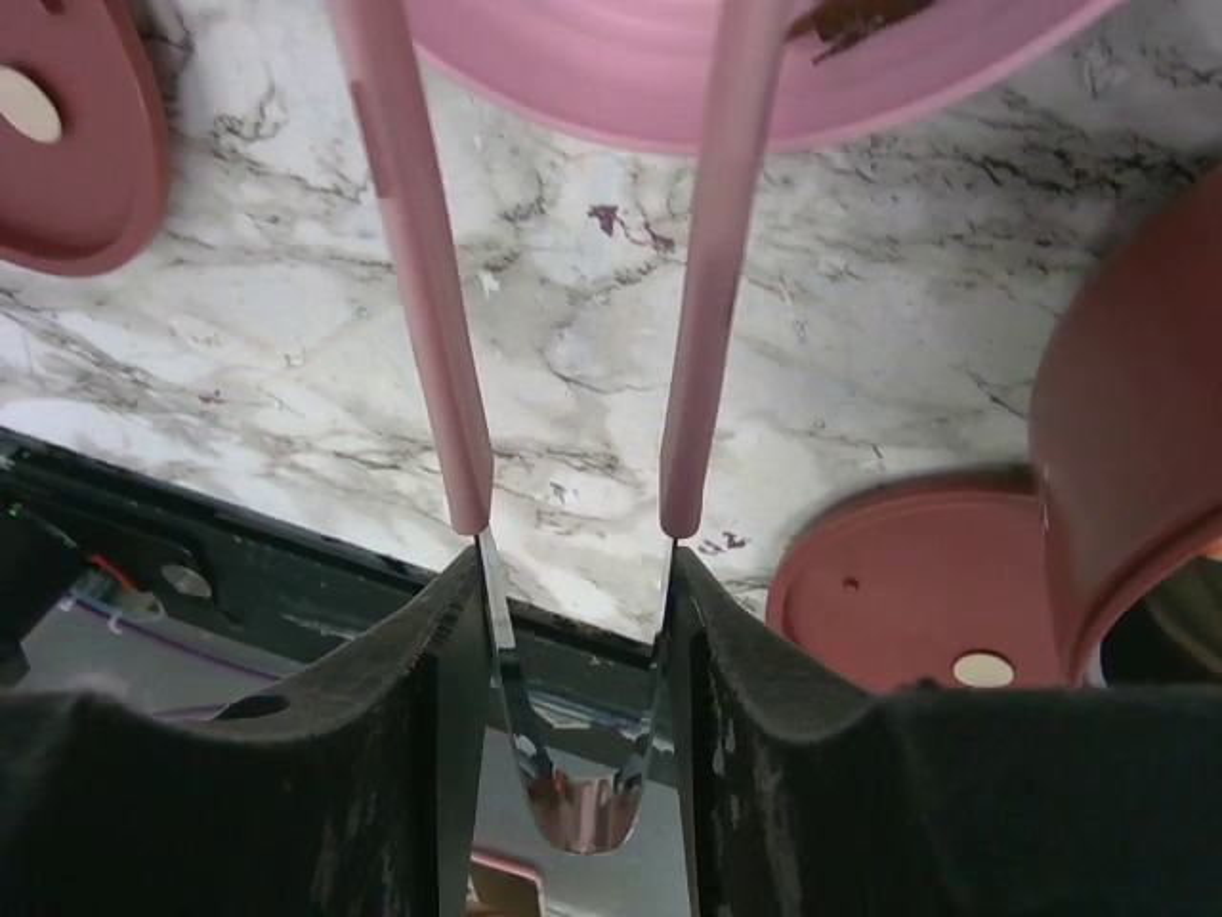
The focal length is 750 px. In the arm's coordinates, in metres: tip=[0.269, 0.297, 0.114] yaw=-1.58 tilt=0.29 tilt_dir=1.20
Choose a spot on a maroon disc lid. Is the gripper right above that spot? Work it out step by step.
Maroon disc lid: at (83, 186)
Where the gripper would land: (687, 302)
Offset right in the picture ≈ -0.191 m
Offset up in the picture ≈ 0.022 m
Picture right, in the arm's axes = (cos(yaw), sin(yaw)) = (cos(-1.58), sin(-1.58)) = (-0.009, -1.000)
Picture up, in the arm's axes = (-sin(yaw), cos(yaw)) = (1.000, -0.009)
Move = offset right × picture right + offset up × picture up = -0.191 × (-0.009, -1.000) + 0.022 × (1.000, -0.009) = (0.024, 0.191) m
Goal = tip + move = (0.269, 0.297) + (0.024, 0.191) = (0.293, 0.488) m
Distance to move = √(0.024² + 0.191²) = 0.193 m
Lined up (within 0.02 m)? 0.193 ≥ 0.02, so no
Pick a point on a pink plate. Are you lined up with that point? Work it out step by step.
Pink plate: at (613, 71)
Where the gripper would land: (687, 302)
Offset right in the picture ≈ -0.017 m
Offset up in the picture ≈ 0.066 m
Picture right, in the arm's axes = (cos(yaw), sin(yaw)) = (cos(-1.58), sin(-1.58)) = (-0.009, -1.000)
Picture up, in the arm's axes = (-sin(yaw), cos(yaw)) = (1.000, -0.009)
Move = offset right × picture right + offset up × picture up = -0.017 × (-0.009, -1.000) + 0.066 × (1.000, -0.009) = (0.066, 0.016) m
Goal = tip + move = (0.269, 0.297) + (0.066, 0.016) = (0.335, 0.313) m
Distance to move = √(0.066² + 0.016²) = 0.068 m
Lined up (within 0.02 m)? 0.068 ≥ 0.02, so no
